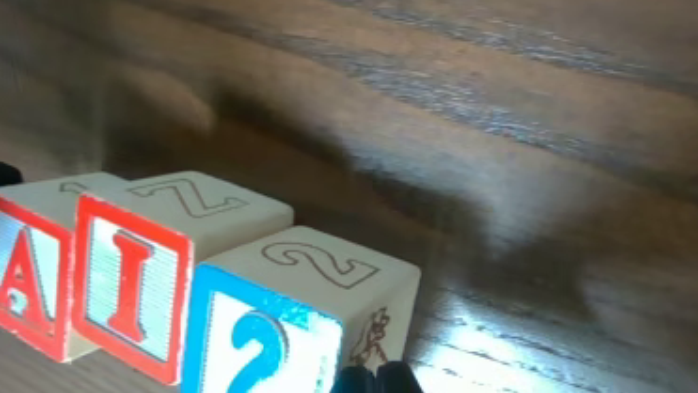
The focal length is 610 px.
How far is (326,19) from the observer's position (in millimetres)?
118

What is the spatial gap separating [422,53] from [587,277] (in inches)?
1.90

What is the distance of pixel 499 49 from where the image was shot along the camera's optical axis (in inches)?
4.03

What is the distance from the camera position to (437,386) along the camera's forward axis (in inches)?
4.68

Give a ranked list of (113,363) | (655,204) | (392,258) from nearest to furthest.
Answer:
1. (655,204)
2. (392,258)
3. (113,363)

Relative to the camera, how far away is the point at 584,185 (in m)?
0.099

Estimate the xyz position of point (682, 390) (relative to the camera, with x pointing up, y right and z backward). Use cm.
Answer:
(-3.1, 5.4, -9.7)

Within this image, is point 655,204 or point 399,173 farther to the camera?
point 399,173

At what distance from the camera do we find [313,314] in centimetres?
9.1

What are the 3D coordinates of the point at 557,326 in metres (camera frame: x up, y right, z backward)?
(-0.023, 0.036, -0.105)

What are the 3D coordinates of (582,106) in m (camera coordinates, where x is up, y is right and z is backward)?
(0.015, 0.038, -0.097)

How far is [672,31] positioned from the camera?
8.9cm

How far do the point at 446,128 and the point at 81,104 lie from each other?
9.8 centimetres

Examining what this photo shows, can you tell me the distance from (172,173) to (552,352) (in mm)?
92

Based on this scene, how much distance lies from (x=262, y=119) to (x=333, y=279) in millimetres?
43

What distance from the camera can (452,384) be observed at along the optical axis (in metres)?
0.117

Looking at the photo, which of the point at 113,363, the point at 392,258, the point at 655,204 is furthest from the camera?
the point at 113,363

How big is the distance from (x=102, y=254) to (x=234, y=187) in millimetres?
30

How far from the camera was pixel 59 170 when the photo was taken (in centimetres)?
16.5

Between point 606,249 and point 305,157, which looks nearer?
point 606,249

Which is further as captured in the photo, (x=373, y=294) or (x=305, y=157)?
(x=305, y=157)

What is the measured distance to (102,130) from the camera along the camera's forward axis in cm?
15.4

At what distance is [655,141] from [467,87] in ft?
0.104
